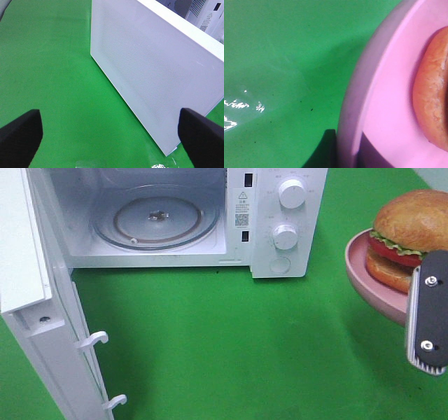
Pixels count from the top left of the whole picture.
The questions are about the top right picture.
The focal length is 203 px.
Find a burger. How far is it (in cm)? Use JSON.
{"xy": [436, 105], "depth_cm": 13.6}
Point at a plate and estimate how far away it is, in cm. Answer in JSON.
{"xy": [387, 122], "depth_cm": 13.9}
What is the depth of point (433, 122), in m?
0.14
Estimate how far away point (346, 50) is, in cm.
29.1
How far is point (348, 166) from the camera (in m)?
0.09
